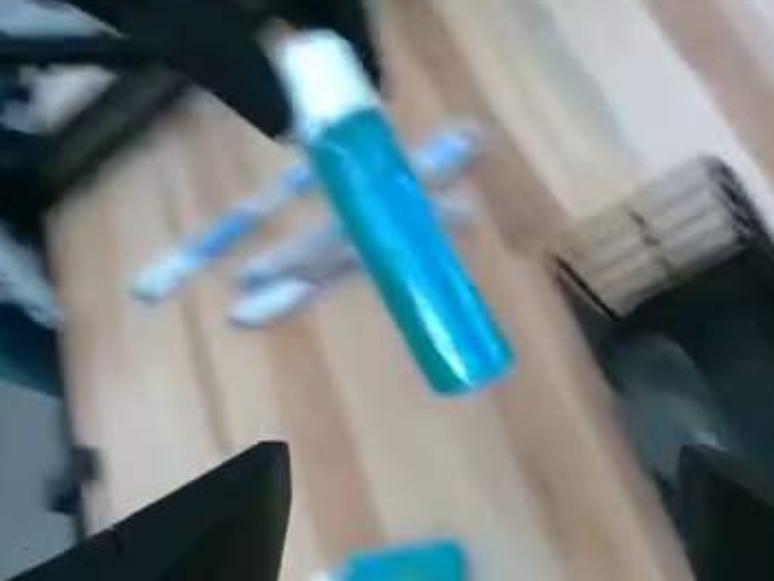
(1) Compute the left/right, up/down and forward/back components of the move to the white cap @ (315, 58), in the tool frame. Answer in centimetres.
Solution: left by 3.4, up by 6.1, forward by 8.4
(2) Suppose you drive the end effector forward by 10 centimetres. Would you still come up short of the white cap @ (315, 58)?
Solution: no
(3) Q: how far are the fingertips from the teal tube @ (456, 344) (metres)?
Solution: 0.058
